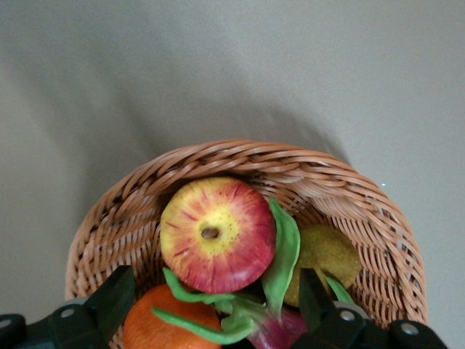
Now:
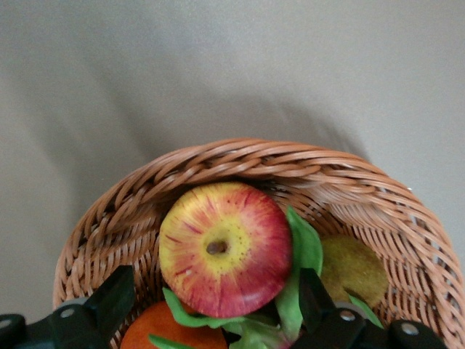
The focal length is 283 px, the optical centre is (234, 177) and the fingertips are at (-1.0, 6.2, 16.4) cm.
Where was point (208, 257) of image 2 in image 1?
[202, 240]
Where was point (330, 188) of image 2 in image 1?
[310, 183]
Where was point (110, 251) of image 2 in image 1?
[116, 238]
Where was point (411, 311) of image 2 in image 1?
[381, 292]
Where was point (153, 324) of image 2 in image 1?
[154, 303]
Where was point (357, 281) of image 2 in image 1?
[333, 263]
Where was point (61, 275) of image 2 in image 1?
[73, 257]
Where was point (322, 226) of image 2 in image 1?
[305, 217]
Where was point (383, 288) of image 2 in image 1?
[356, 270]
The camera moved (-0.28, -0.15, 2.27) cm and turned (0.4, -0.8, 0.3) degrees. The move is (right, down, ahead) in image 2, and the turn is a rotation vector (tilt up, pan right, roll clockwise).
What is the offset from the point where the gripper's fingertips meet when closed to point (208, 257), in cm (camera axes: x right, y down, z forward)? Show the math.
Match in image 1: (202, 240)
Lens distortion: small
Without the rotation = (202, 240) rotated by (-0.4, 0.8, -0.3) degrees = (206, 242)
Disparity in y = 242 - 257 = -15 px
Pixels from centre = 242 - 177 = 65 px
Depth = (focal length × move down - pixels from centre × move ahead) / disparity = (283 × (-0.15) - 65 × 2.27) / (-15) = (-42.45 - 147.55) / (-15) = -190 / (-15) = 12.7 cm
Right of the camera = (x - centre x) × depth / focal length = (208 - 234) × 12.7 / 283 = -1.2 cm
Down from the camera = (y - centre y) × depth / focal length = (257 - 177) × 12.7 / 283 = 3.6 cm
From the fingertips = (right, down, depth) - fingertips = (-1.2, 3.6, 12.7) - (-1.0, 6.2, 16.4) = (-0.2, -2.6, -3.7) cm
Between the fingers? no
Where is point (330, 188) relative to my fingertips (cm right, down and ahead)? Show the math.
Match in image 1: (310, 183)
Lens distortion: small
Without the rotation = (310, 183) rotated by (-0.4, 0.8, -0.3) degrees = (314, 185)
Disparity in x = 314 - 330 = -16 px
Pixels from centre = 314 - 234 = 80 px
Depth = (focal length × move right - pixels from centre × move ahead) / disparity = (283 × (-0.28) - 80 × 2.27) / (-16) = (-79.24 - 181.6) / (-16) = -260.84 / (-16) = 16.3 cm
Right of the camera = (x - centre x) × depth / focal length = (330 - 234) × 16.3 / 283 = 5.5 cm
Down from the camera = (y - centre y) × depth / focal length = (188 - 177) × 16.3 / 283 = 0.6 cm
From the fingertips = (right, down, depth) - fingertips = (5.5, 0.6, 16.3) - (-1.0, 6.2, 16.4) = (6.5, -5.6, -0.1) cm
Between the fingers? no
